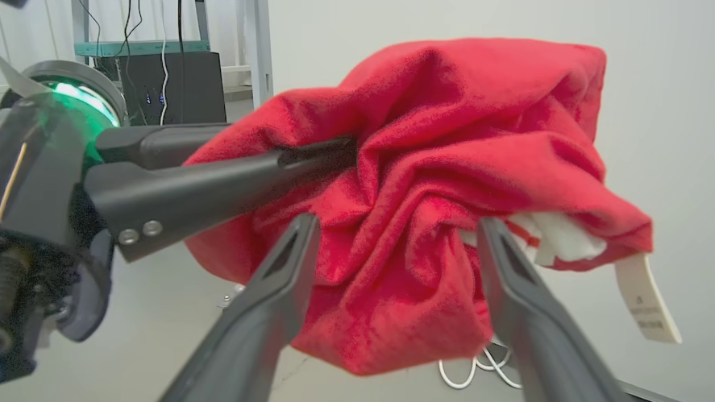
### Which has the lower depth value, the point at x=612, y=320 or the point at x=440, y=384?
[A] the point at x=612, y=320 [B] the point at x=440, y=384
A

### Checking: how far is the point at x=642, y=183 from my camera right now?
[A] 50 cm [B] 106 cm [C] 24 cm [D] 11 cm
A

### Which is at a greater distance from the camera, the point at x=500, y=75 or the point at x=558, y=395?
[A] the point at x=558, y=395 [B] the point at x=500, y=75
B

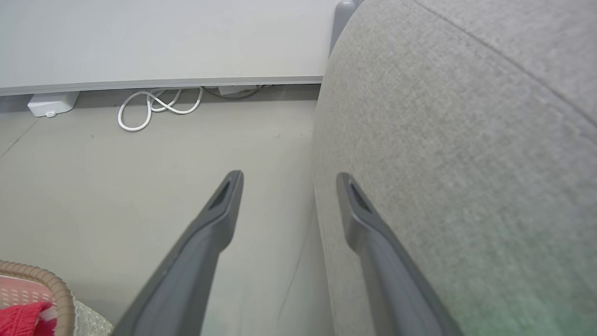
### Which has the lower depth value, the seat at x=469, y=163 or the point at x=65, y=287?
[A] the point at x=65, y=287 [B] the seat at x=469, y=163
B

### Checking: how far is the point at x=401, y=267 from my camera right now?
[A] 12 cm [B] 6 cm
B

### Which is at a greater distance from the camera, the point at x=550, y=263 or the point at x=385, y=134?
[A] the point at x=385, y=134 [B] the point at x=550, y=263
A

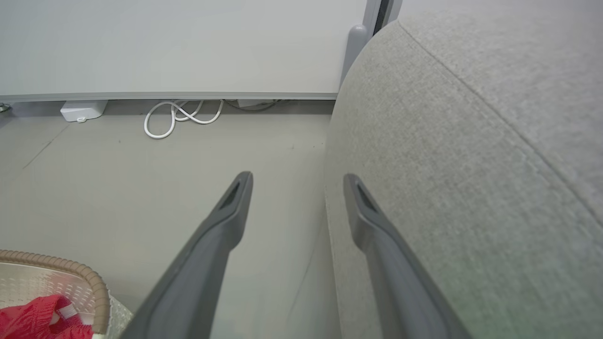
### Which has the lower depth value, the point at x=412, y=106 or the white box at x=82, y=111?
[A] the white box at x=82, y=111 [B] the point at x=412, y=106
B

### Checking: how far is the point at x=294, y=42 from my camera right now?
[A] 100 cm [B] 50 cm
B

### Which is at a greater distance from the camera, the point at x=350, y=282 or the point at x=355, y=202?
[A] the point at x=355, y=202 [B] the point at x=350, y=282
B

